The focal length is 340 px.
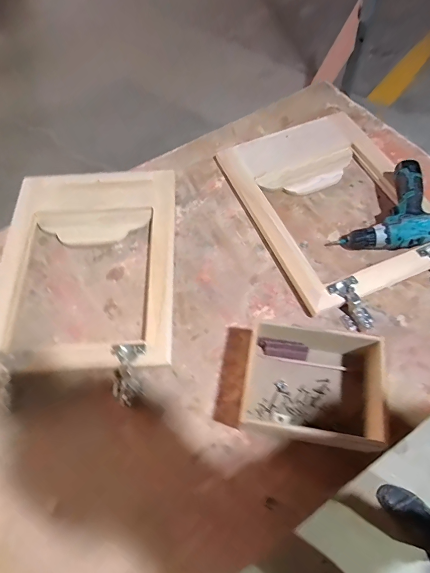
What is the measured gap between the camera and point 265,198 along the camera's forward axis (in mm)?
785

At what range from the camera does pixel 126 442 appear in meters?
0.546

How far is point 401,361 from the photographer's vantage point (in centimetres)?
60.4

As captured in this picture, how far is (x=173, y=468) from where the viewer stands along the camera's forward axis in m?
0.535

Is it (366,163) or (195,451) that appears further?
(366,163)

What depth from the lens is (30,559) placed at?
0.474 metres

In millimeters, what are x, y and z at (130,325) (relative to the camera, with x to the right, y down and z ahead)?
(-163, 78, 661)

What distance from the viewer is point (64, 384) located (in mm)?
585

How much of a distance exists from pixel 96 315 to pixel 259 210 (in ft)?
1.343

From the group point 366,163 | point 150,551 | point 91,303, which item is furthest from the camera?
point 366,163

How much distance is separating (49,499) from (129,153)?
7.246 ft

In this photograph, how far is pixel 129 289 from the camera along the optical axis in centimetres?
70.6

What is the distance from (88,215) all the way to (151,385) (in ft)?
1.389

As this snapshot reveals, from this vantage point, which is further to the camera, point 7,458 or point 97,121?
point 97,121

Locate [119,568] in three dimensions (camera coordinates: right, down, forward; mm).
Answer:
(-137, 405, 460)

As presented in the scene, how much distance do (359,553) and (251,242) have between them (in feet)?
3.744

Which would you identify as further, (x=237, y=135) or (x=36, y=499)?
(x=237, y=135)

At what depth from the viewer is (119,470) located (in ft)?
1.719

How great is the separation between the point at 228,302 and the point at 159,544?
0.420 metres

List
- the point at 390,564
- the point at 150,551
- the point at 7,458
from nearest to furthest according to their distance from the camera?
the point at 150,551, the point at 7,458, the point at 390,564

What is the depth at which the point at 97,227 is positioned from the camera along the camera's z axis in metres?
0.780

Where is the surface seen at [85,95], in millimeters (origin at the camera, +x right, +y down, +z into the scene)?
(-794, -1158, 2218)

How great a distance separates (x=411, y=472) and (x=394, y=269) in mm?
921
